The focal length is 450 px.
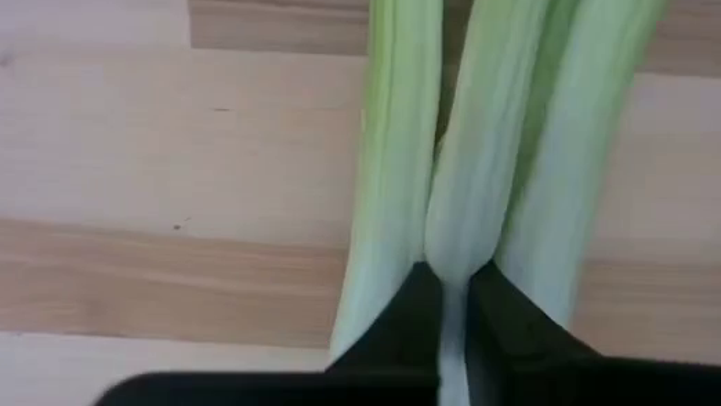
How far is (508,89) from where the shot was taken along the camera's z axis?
95 mm

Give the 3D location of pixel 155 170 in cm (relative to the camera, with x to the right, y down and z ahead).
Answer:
(-5.5, -0.9, 12.4)

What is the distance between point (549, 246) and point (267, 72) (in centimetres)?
8.1

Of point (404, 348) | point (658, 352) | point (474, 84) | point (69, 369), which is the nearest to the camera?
point (404, 348)

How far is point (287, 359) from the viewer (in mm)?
138

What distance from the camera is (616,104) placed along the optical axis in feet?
0.322

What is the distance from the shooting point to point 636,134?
0.340ft

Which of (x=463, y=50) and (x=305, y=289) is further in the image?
(x=305, y=289)

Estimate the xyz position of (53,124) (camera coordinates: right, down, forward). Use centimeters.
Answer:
(-8.1, -2.1, 12.4)

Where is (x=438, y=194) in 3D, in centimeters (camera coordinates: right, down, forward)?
(1.8, -0.2, 10.1)

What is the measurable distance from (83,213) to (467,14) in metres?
0.116

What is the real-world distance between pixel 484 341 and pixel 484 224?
32 mm

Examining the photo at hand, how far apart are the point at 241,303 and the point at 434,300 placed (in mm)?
71

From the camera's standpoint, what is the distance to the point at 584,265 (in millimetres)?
115

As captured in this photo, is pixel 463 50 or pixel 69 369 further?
pixel 69 369

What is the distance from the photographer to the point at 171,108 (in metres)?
0.118

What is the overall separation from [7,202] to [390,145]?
0.364ft

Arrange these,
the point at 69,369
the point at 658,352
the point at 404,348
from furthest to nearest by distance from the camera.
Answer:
the point at 69,369 > the point at 658,352 > the point at 404,348

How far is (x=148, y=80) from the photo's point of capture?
116 millimetres

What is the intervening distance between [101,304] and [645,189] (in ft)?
0.515

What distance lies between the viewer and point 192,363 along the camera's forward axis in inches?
5.62

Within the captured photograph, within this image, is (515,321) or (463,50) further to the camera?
(463,50)

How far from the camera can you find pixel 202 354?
0.463 feet
